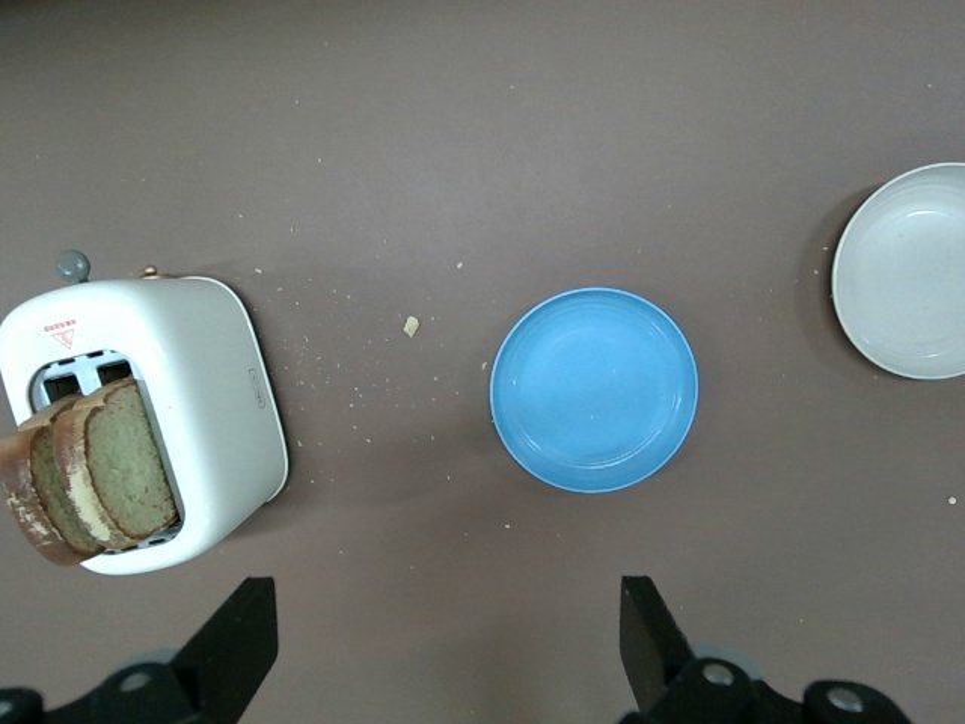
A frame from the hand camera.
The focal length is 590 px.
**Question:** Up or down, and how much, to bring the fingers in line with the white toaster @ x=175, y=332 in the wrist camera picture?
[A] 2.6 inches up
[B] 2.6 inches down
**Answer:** A

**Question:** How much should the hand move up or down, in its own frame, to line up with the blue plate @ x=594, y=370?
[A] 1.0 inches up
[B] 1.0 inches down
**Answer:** A

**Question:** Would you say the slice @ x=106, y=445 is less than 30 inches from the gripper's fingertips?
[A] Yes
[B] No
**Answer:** A

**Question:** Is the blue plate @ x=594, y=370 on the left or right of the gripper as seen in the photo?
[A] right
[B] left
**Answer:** A

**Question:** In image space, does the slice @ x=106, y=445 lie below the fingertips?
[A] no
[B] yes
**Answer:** A

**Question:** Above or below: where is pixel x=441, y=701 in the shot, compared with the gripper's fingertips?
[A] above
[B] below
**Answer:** B

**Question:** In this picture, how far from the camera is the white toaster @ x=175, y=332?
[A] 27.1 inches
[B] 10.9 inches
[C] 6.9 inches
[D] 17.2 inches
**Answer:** D

